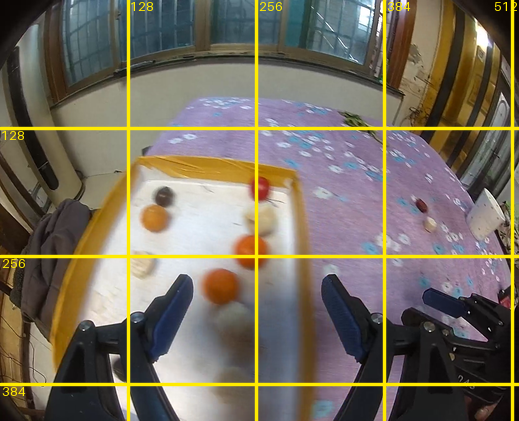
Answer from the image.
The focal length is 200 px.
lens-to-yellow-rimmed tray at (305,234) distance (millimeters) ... 190
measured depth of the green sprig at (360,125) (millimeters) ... 462
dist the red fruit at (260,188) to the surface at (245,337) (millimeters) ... 173
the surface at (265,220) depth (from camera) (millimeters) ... 218
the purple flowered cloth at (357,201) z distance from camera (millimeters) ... 281
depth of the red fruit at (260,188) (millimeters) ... 248
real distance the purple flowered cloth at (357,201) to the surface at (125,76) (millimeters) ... 1443
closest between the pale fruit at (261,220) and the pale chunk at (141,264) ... pale chunk
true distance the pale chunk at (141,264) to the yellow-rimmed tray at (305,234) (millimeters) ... 168
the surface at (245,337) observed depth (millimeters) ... 160
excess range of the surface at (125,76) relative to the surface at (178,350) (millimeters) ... 664
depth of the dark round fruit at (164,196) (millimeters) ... 230
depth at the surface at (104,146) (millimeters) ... 1184
